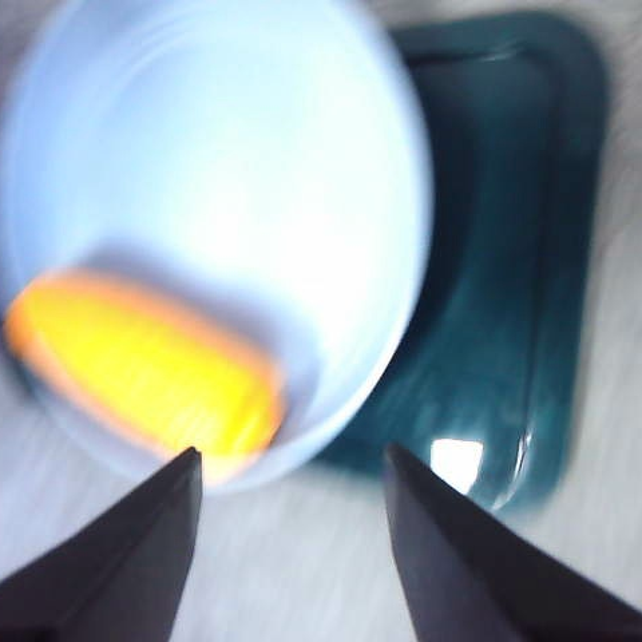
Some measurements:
Counting only the direction the gripper points, the corn is ahead of the jaw tips by 0.095 meters.
Measured left/right from the fingertips, the corn sits 0.053 meters to the left.
